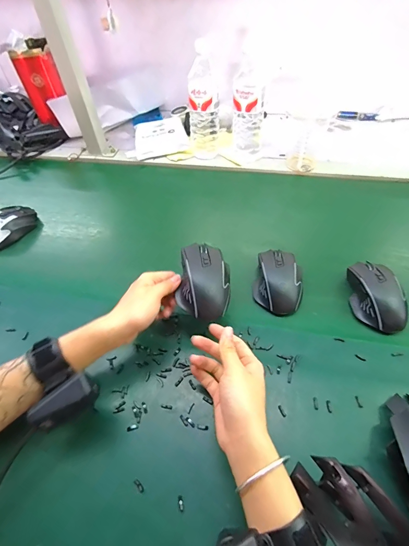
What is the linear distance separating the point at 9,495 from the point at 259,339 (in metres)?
0.33

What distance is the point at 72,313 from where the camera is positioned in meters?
0.51

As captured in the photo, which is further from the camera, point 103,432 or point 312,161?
point 312,161

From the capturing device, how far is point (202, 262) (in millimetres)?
410

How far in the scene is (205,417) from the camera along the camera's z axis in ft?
1.21

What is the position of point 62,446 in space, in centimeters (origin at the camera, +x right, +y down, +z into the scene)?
(-16.3, 19.8, 35.5)

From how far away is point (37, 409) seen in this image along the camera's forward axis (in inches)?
12.72

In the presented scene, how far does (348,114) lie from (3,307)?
924 millimetres

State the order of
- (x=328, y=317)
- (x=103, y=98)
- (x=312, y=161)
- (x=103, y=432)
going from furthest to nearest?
(x=103, y=98) > (x=312, y=161) > (x=328, y=317) > (x=103, y=432)

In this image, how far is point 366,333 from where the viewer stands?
1.408ft

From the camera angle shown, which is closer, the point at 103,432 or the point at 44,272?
the point at 103,432

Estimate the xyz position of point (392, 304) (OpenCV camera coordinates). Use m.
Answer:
(0.257, 0.043, 0.424)

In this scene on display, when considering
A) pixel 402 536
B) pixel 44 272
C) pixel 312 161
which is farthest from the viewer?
pixel 312 161

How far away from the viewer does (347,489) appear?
0.966ft

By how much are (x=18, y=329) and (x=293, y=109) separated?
0.85 metres

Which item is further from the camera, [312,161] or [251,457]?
[312,161]

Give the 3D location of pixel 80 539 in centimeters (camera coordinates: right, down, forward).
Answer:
(-12.1, 25.9, 30.0)

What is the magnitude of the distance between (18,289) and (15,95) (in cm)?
74.4

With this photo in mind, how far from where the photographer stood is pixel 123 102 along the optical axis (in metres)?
0.82

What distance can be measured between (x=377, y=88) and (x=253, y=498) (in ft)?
3.03

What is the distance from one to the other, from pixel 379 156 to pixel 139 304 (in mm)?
667

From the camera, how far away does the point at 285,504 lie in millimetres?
259

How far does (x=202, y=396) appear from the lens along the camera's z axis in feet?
1.26
